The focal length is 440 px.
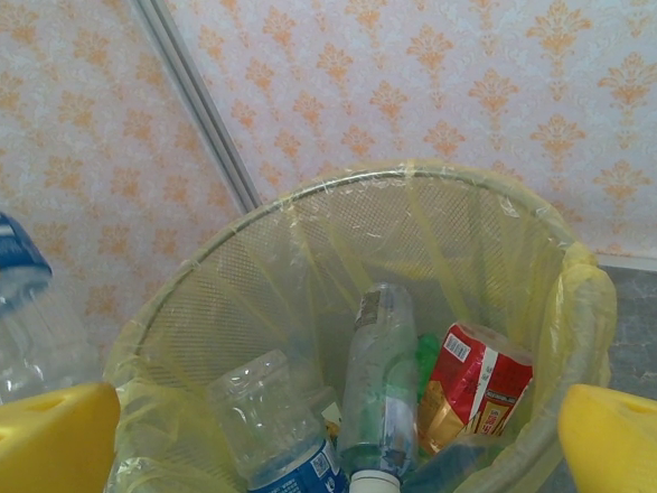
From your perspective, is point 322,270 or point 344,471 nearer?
point 344,471

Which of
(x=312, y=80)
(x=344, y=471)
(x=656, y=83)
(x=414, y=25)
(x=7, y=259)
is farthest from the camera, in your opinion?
(x=312, y=80)

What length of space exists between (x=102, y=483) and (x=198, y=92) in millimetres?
766

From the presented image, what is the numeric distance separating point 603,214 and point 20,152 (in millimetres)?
765

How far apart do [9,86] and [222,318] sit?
1.560ft

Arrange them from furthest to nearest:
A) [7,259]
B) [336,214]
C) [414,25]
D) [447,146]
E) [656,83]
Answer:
[447,146] > [414,25] > [656,83] > [336,214] > [7,259]

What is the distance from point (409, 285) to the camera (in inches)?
15.05

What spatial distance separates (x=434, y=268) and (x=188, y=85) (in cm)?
58.8

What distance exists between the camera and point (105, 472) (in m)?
0.091

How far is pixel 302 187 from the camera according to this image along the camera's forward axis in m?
0.353

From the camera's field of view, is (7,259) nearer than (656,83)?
Yes

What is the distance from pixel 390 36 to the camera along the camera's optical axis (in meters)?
0.544

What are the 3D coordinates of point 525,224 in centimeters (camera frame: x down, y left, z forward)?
(-1.3, -11.4, 25.0)

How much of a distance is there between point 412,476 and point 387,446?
0.077 ft

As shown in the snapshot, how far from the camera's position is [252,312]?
35.2cm

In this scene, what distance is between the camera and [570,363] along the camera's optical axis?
0.555 feet

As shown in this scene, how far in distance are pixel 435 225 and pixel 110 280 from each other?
1.865 ft

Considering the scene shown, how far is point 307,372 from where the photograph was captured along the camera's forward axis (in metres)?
0.404

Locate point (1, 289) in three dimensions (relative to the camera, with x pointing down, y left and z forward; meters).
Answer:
(0.024, 0.179, 0.242)

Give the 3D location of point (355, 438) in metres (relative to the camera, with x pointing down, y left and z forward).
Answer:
(0.128, -0.018, 0.291)

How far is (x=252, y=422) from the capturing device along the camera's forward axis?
0.295 metres

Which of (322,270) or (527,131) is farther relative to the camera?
(527,131)

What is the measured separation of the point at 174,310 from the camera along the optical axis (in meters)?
0.305
